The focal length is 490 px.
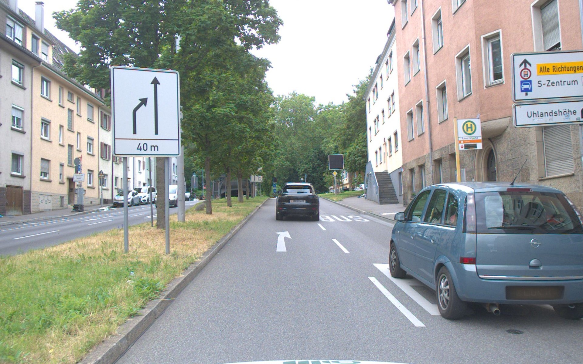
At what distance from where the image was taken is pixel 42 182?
3669cm

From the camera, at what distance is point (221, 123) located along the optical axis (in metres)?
20.5

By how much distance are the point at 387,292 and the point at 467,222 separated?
2.11 metres

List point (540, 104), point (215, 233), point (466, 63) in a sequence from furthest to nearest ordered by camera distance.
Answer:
point (466, 63), point (215, 233), point (540, 104)

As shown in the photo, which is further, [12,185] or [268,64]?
[12,185]

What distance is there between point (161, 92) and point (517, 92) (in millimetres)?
7447

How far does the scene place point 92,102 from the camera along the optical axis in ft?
152

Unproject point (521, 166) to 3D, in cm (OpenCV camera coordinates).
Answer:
(660, -36, 1437)

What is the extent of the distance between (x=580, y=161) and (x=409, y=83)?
15.5 m

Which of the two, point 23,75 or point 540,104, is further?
point 23,75

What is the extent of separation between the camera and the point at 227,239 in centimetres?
1285

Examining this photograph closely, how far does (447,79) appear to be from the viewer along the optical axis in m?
20.3

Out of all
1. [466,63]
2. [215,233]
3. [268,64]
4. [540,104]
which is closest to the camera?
[540,104]

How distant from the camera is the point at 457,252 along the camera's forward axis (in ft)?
18.4

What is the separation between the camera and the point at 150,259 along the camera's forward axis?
8.60 meters

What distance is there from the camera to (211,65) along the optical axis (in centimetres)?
1394

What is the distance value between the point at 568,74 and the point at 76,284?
1023 centimetres

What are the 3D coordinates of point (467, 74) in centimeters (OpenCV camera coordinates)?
(611, -356, 1751)

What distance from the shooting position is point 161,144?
9.42 metres

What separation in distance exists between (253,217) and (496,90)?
13.0 meters

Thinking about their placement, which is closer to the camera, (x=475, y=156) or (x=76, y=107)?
(x=475, y=156)

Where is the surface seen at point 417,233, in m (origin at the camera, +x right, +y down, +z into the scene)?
(1.77, 0.75, 7.14)

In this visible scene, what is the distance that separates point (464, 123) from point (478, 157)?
108 inches
